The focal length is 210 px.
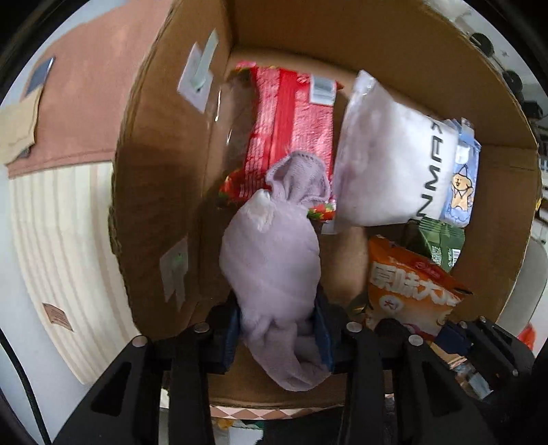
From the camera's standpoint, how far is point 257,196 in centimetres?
8.4

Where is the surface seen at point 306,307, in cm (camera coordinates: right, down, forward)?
(1.4, 3.4, 9.0)

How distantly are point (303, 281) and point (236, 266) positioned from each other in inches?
1.15

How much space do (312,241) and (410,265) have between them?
5.8cm

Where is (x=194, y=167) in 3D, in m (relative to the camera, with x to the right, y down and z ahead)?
(-0.053, -0.042, 0.127)

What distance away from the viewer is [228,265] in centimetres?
8.8

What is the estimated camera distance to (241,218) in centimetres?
8.5

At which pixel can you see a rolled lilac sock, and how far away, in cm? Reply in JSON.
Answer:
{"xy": [274, 259], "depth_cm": 8.3}

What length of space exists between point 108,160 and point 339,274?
0.253 meters

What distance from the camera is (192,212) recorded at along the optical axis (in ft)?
0.461

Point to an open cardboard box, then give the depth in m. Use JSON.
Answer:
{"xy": [163, 191], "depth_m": 0.093}

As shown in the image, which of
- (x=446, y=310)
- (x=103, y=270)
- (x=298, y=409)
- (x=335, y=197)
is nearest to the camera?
(x=446, y=310)

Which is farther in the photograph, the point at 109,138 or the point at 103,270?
the point at 103,270

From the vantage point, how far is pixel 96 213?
159mm

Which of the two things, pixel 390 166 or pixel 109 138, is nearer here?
pixel 390 166

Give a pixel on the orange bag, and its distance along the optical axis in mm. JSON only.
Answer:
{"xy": [408, 294], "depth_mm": 92}

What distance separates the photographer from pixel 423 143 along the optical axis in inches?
4.20

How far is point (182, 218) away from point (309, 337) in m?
0.101

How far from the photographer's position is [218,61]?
0.104 m

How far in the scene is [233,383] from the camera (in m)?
0.110
